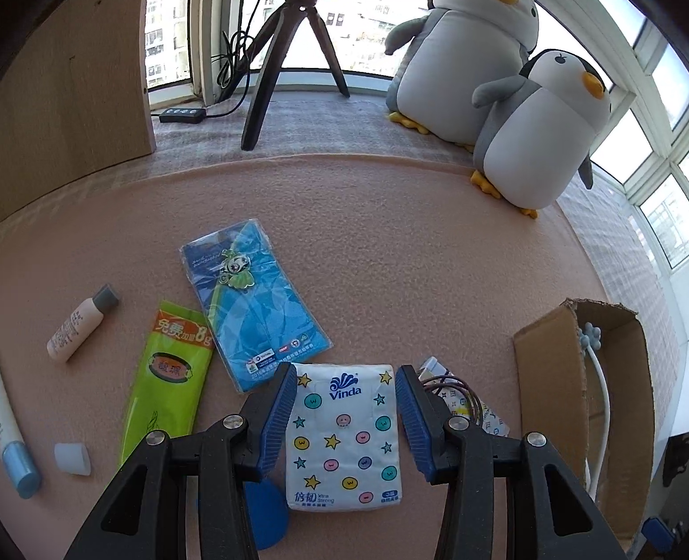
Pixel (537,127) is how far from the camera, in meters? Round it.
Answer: approximately 0.19 meters
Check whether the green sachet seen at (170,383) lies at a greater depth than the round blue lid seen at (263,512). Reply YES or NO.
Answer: YES
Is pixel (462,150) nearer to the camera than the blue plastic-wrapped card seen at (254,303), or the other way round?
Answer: the blue plastic-wrapped card seen at (254,303)
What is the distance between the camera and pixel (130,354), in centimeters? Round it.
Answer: approximately 13 centimeters
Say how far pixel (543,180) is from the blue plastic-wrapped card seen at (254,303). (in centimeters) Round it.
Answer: approximately 30 centimeters
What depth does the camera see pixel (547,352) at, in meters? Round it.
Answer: approximately 0.14 meters
